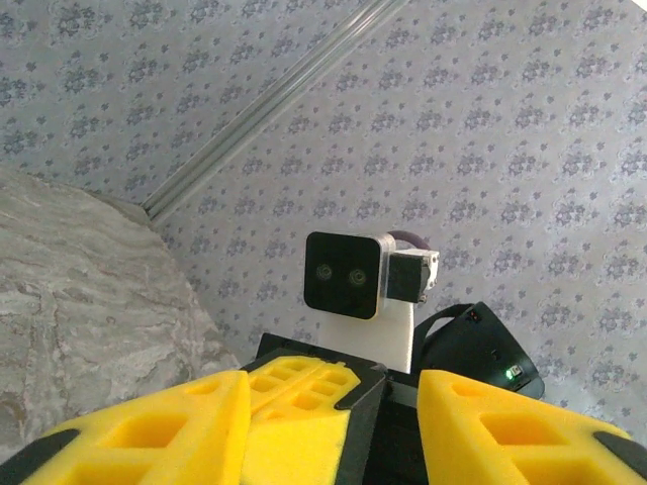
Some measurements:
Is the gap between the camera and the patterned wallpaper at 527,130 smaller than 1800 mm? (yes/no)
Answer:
yes
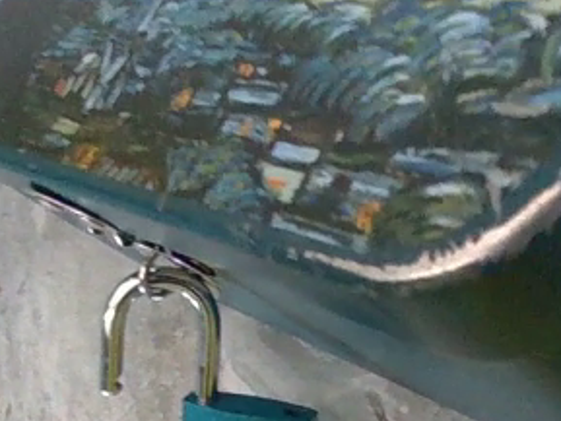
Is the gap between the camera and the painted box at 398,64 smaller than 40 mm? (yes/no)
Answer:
no
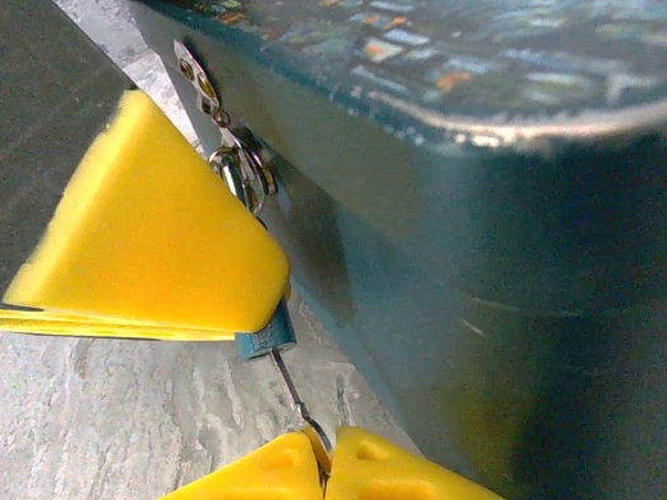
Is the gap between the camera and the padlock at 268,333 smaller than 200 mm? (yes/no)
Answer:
yes
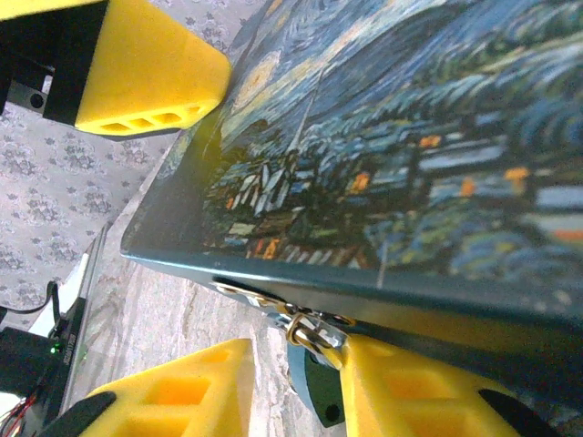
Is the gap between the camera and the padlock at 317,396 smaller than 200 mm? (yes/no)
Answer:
yes
